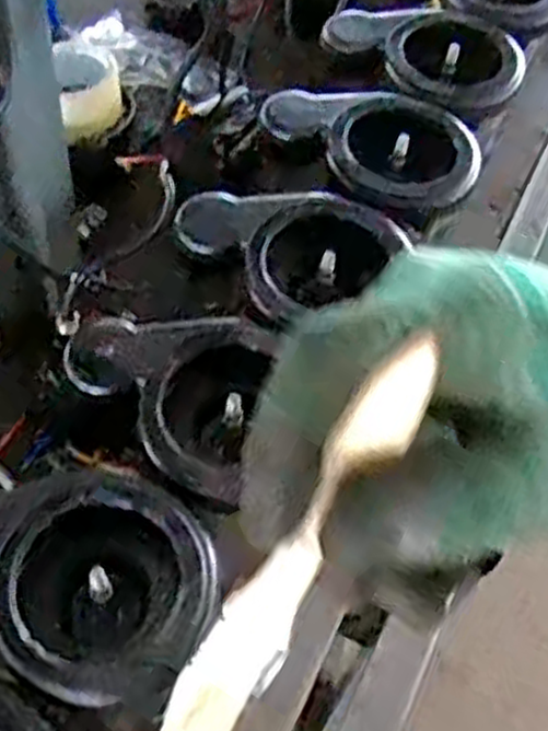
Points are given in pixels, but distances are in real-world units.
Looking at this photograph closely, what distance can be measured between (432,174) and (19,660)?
1.425 ft

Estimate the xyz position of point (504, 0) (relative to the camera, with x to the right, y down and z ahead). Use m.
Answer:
(0.203, -0.321, 0.743)

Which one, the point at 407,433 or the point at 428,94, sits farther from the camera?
the point at 428,94

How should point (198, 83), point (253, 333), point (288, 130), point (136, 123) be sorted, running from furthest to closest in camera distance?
1. point (198, 83)
2. point (136, 123)
3. point (288, 130)
4. point (253, 333)

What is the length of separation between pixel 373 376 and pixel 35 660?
0.992 feet

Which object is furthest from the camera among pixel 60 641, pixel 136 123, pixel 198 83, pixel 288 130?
pixel 198 83

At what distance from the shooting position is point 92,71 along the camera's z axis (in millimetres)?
796

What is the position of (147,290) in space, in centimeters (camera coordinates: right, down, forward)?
(-10.1, -6.0, 68.2)

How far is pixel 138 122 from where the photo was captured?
2.674 ft

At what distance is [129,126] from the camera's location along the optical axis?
0.814m

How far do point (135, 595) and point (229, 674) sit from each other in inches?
9.02

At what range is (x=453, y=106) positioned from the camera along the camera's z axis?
2.206ft

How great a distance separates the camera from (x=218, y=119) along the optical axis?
798 millimetres

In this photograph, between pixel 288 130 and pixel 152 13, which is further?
pixel 152 13

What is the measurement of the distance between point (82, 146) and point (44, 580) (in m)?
0.438

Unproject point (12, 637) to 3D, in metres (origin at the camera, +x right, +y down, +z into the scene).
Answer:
(-0.129, 0.133, 0.435)

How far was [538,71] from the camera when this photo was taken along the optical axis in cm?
93.6

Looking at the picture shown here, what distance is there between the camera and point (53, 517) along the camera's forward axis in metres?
0.469

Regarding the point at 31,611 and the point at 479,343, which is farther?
the point at 31,611

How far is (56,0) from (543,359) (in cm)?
83.4

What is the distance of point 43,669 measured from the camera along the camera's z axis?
0.433m

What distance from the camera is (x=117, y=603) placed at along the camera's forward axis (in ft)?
1.500

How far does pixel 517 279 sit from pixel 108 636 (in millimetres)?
315
